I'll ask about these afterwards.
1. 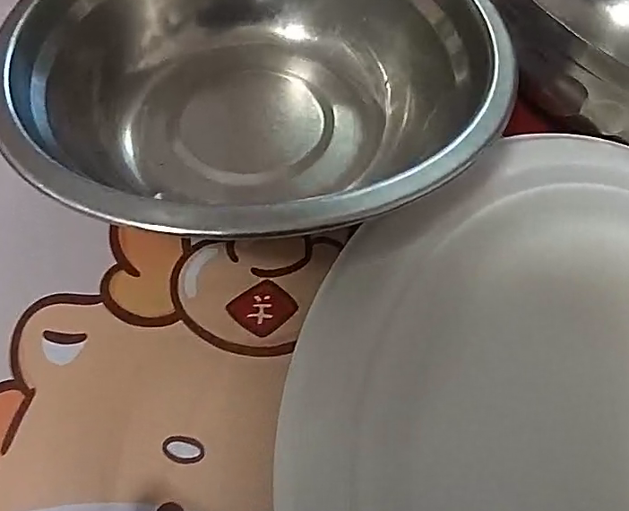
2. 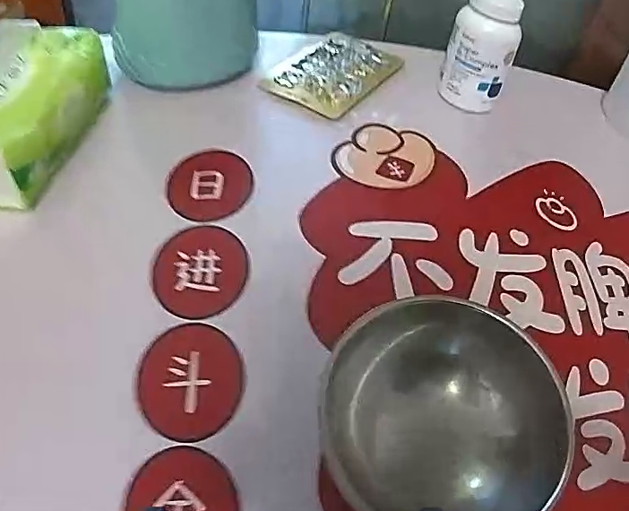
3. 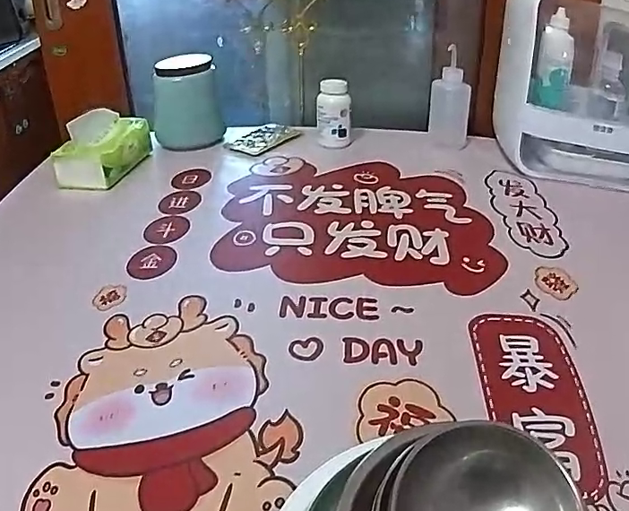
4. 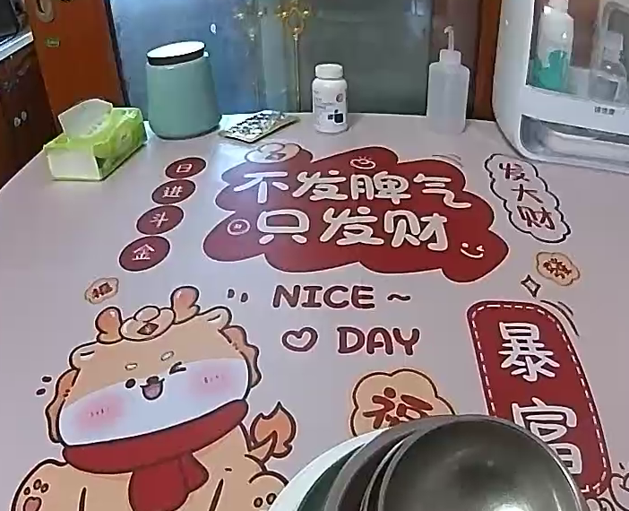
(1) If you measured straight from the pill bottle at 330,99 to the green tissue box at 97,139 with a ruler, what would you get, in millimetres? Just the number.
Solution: 333
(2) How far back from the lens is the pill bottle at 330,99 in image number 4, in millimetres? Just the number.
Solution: 788
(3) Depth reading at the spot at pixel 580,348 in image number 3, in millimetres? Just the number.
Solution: 477
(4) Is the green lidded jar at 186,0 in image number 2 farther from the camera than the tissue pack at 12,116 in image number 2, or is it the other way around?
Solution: green lidded jar
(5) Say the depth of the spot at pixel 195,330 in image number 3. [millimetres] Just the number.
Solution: 494
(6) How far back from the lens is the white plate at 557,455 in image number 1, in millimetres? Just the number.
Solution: 144
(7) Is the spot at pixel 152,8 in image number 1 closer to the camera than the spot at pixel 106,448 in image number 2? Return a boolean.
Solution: true
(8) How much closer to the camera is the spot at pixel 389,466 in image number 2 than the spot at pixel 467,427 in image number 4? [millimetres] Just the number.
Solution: 48
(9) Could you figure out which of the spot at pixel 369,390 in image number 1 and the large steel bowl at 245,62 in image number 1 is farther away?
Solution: large steel bowl at 245,62 in image number 1
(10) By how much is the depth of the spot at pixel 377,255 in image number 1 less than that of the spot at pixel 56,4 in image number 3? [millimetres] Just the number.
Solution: 670
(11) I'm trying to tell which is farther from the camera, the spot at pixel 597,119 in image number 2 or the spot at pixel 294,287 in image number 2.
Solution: spot at pixel 597,119 in image number 2
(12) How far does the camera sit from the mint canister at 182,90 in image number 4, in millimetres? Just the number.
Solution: 789
